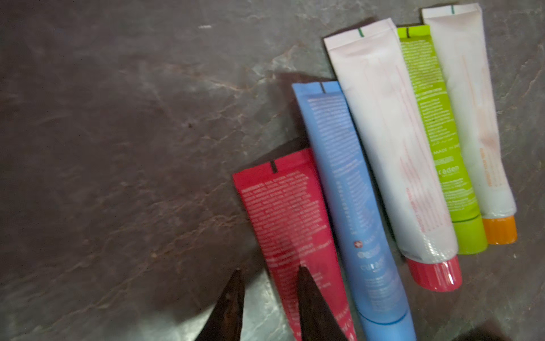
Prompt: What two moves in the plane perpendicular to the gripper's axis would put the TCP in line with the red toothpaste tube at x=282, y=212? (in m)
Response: right: 0.006; up: 0.026

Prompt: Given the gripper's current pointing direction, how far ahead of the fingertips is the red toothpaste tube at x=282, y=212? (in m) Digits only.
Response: 0.015

